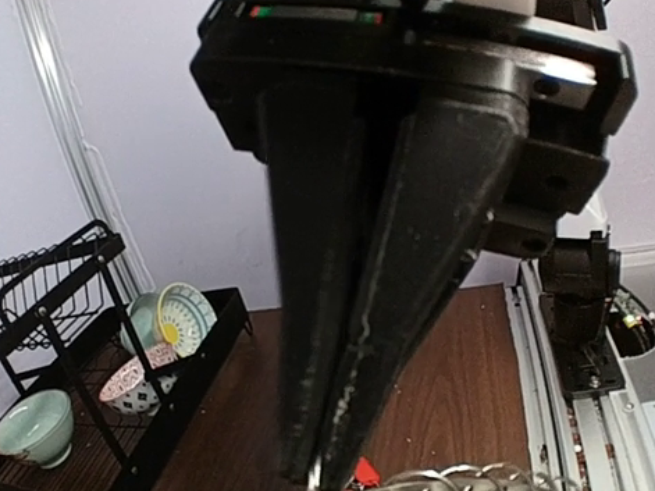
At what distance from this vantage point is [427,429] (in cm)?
44.4

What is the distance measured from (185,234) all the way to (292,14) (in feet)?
2.551

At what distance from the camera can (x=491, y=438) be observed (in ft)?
1.340

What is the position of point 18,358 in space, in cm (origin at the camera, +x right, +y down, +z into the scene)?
(-48.2, 17.0, 60.5)

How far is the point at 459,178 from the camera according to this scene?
0.077 metres

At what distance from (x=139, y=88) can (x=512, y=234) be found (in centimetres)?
75.4

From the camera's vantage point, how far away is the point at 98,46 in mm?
703

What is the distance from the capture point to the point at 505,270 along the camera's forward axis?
2.205ft

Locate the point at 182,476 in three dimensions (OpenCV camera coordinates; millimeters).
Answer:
(-158, 252, 452)

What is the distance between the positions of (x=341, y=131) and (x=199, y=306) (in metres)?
0.642

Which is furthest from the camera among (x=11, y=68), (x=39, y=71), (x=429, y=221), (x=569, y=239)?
(x=39, y=71)

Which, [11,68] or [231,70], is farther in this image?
[11,68]

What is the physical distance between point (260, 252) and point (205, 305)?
0.516 ft

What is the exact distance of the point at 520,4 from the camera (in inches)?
3.30

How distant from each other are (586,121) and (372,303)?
2.55 inches

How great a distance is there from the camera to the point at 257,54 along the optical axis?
8.9 centimetres

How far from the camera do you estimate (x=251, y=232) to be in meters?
0.794

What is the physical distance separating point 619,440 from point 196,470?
1.427ft

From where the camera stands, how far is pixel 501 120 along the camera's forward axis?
0.076 meters

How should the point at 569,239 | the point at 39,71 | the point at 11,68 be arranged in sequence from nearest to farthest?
1. the point at 569,239
2. the point at 11,68
3. the point at 39,71

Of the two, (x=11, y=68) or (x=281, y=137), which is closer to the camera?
(x=281, y=137)

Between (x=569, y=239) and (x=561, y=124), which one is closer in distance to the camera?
(x=561, y=124)

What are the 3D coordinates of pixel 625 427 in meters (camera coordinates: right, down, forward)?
(0.284, 0.167, 0.359)
